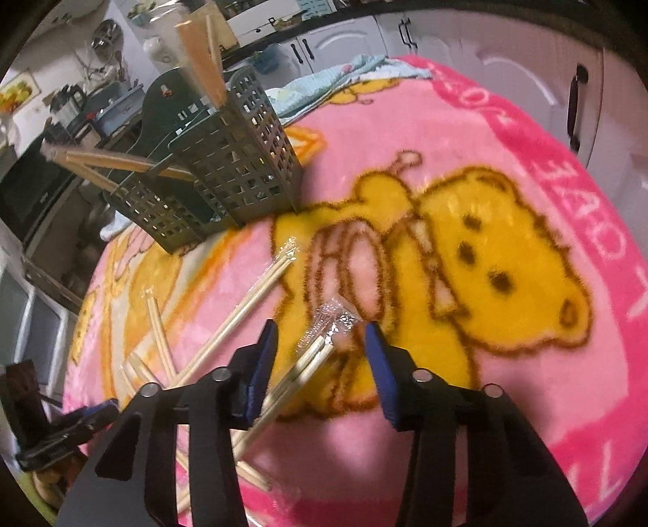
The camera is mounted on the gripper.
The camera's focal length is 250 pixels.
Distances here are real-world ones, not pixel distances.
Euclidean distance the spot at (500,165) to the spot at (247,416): 23.5 centimetres
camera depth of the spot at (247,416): 6.4 centimetres
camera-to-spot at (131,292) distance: 25.4 centimetres
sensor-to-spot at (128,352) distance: 19.8 centimetres
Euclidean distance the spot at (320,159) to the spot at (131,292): 28.7 centimetres
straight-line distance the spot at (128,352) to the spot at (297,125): 36.1 centimetres
